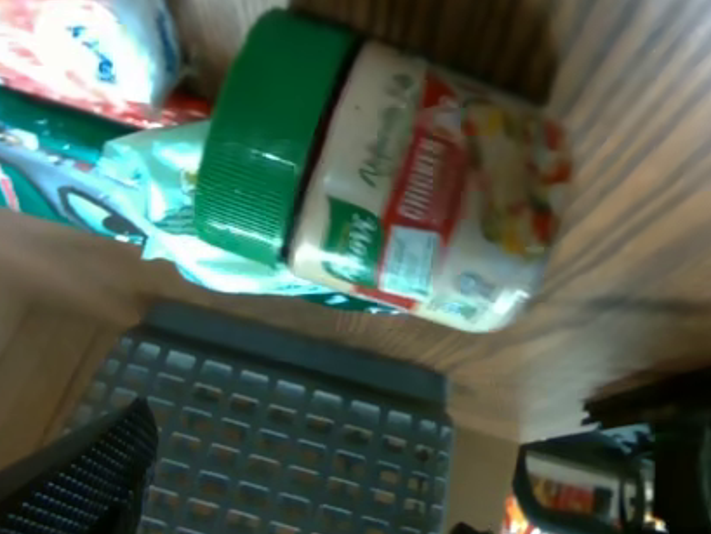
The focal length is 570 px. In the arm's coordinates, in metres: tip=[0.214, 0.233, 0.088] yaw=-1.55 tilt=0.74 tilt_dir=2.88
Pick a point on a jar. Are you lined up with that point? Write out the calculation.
Jar: at (381, 183)
Spot straight below the gripper: (532, 7)
Offset right in the picture ≈ -0.024 m
Offset up in the picture ≈ -0.011 m
Picture right, in the arm's axes = (cos(yaw), sin(yaw)) = (cos(-1.55), sin(-1.55)) = (0.021, -1.000)
Picture up, in the arm's axes = (-sin(yaw), cos(yaw)) = (1.000, 0.021)
Move = offset right * picture right + offset up * picture up = -0.024 * (0.021, -1.000) + (-0.011) * (1.000, 0.021) = (-0.012, 0.024) m
New position = tip + move = (0.214, 0.233) + (-0.012, 0.024) = (0.202, 0.257) m
Length of the move = sqrt((-0.012)^2 + 0.024^2) = 0.027 m
Lined up (within 0.02 m)? 0.027 >= 0.02, so no
